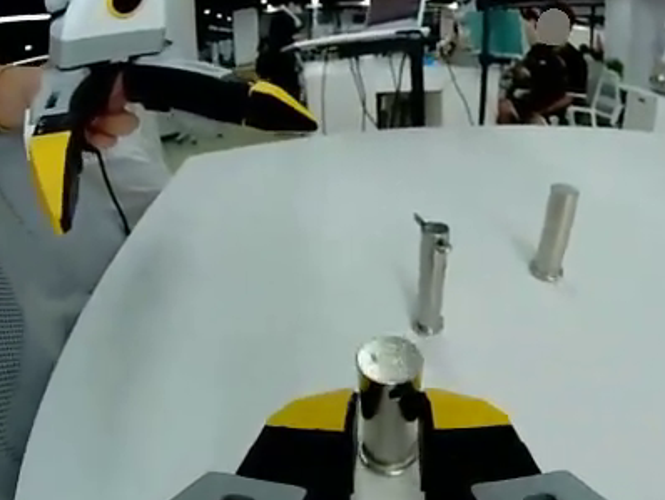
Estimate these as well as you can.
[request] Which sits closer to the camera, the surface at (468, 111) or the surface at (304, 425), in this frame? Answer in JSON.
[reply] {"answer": "surface at (304, 425)"}
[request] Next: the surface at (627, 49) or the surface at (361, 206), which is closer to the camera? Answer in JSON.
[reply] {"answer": "surface at (361, 206)"}
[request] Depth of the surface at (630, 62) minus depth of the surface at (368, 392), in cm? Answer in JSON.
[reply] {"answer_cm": 315.8}
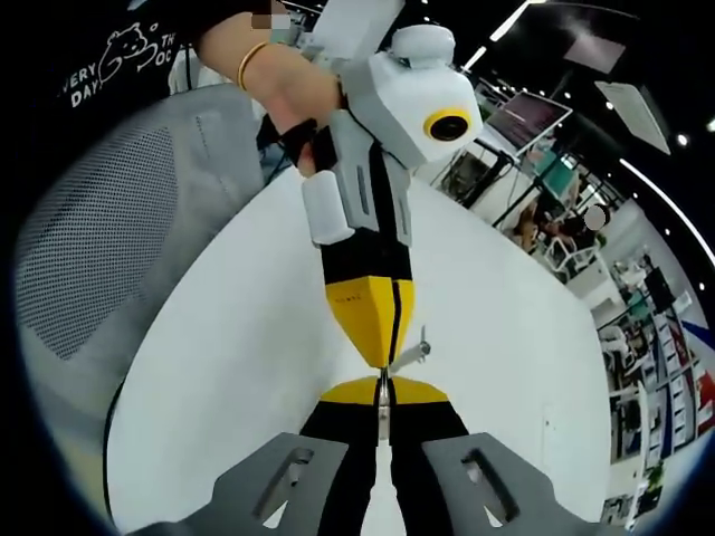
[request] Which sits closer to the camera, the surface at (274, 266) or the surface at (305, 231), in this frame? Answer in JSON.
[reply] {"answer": "surface at (274, 266)"}
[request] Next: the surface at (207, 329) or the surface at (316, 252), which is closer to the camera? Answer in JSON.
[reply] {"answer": "surface at (207, 329)"}
